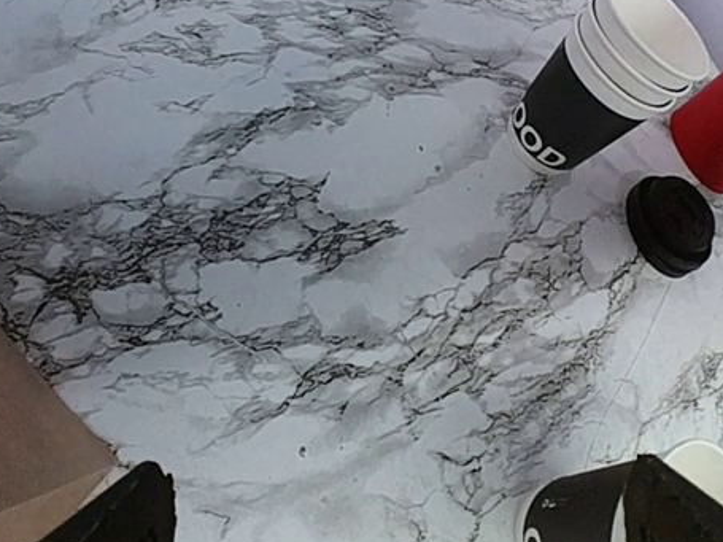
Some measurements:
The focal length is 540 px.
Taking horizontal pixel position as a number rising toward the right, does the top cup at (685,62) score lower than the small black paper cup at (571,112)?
No
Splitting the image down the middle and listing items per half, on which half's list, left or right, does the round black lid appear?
Right
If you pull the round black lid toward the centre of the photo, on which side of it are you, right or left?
Left
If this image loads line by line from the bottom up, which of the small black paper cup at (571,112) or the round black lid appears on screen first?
The round black lid
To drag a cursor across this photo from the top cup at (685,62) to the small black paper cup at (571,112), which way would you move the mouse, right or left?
Left
